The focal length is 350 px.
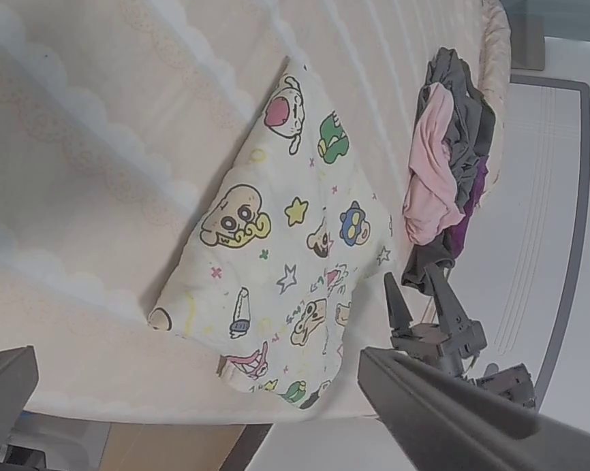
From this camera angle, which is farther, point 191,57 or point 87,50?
point 191,57

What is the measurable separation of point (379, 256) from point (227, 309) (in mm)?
269

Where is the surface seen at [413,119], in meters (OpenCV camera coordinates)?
(0.204, -0.186, 0.576)

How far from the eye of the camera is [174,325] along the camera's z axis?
0.639 ft

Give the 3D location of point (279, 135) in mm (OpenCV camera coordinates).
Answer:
(-9, -67, 233)

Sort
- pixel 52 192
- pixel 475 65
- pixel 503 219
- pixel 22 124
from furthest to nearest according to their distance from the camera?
1. pixel 503 219
2. pixel 475 65
3. pixel 52 192
4. pixel 22 124

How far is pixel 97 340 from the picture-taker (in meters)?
0.183

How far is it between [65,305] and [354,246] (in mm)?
298

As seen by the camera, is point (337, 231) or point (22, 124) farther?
point (337, 231)

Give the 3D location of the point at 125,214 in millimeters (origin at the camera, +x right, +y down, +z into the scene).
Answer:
(-91, -10, 176)

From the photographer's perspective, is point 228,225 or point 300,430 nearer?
point 228,225

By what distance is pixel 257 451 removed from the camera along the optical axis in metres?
1.293

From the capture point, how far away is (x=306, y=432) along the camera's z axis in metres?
1.274

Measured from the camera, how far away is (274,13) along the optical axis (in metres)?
0.234

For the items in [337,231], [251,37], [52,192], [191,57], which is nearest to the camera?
[52,192]

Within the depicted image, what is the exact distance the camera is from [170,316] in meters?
0.194

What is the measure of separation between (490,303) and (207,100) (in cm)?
123.9

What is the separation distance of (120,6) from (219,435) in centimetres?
142.3

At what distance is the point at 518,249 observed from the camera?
46.99 inches

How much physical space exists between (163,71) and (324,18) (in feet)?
0.623

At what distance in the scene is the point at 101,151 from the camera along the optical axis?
153mm

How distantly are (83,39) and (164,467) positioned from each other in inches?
50.41

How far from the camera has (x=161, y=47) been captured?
0.165m
